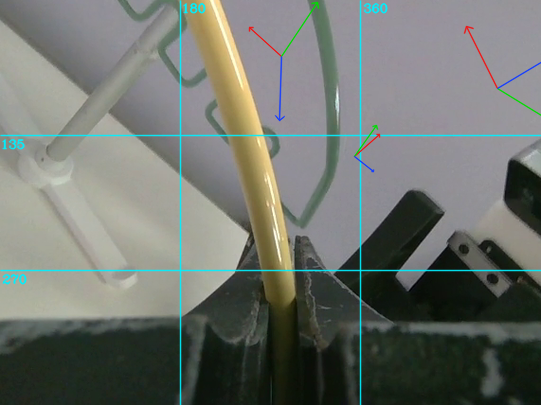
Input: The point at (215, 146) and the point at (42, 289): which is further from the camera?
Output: The point at (215, 146)
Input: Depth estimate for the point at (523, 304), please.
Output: Around 0.172 meters
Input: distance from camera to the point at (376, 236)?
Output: Around 0.214 meters
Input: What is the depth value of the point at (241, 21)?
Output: Around 0.569 meters
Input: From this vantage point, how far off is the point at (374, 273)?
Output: Around 0.208 meters
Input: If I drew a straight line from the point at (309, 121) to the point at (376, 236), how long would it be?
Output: Around 0.455 meters
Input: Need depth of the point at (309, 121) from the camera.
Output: Around 0.644 meters
